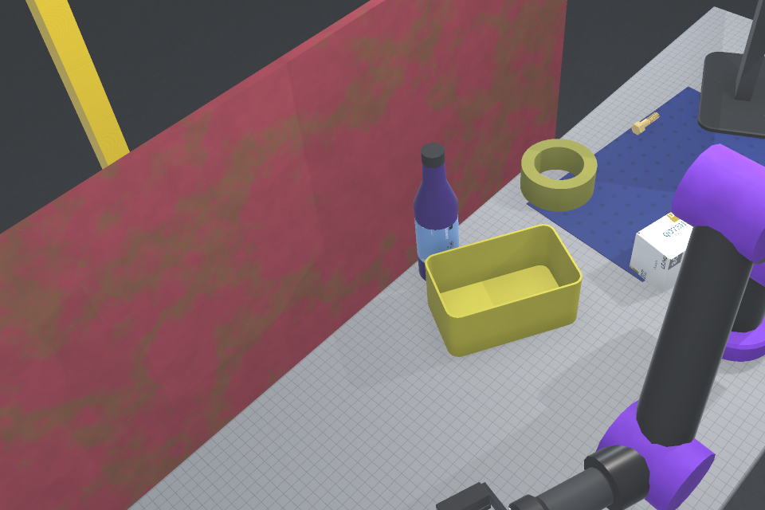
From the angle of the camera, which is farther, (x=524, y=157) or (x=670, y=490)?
(x=524, y=157)

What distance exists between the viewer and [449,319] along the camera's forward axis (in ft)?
3.486

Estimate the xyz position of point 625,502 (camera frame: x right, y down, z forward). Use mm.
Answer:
(254, 259, 867)

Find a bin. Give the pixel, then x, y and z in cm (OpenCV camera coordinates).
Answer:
(500,283), at (16.9, 4.1, 119.0)

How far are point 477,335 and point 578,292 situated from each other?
14.3 cm

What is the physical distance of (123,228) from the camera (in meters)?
1.241

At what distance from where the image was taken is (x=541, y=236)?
1160mm

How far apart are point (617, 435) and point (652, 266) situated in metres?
0.327

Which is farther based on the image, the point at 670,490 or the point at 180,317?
the point at 180,317

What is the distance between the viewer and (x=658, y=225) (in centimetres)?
114.4

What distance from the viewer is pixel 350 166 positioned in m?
1.579

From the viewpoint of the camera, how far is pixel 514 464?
1.004 metres

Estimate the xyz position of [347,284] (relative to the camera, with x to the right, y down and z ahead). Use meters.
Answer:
(-0.076, 0.064, 1.777)

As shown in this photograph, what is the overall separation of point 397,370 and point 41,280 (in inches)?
20.58

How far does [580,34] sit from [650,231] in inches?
73.23

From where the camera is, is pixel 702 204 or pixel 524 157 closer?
pixel 702 204

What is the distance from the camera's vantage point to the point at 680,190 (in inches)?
32.75

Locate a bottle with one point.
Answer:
(434, 208)

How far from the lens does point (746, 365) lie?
106.8 centimetres
